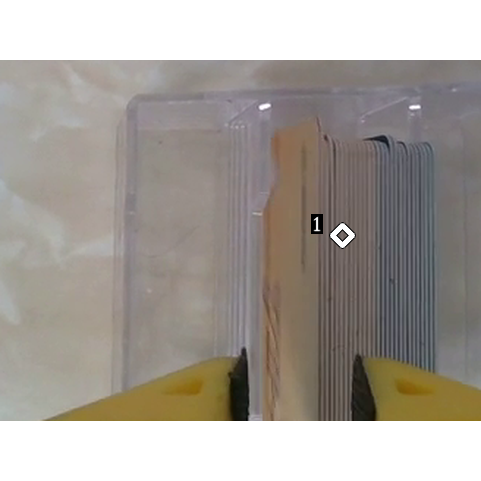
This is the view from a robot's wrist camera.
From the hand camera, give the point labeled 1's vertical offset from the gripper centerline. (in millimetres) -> up by 9 millimetres
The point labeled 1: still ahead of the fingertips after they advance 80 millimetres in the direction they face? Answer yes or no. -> no
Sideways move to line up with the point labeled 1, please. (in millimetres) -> right by 9 millimetres
